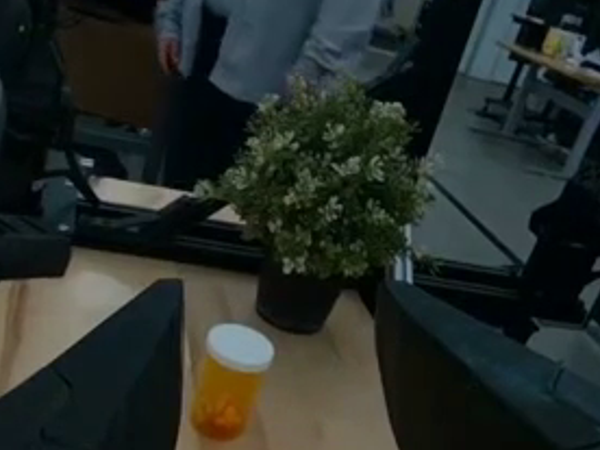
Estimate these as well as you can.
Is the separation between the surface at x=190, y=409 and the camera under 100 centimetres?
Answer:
yes
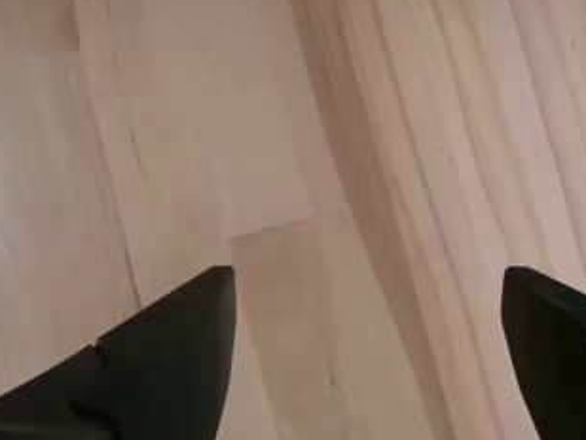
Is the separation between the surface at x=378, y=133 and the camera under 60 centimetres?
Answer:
yes
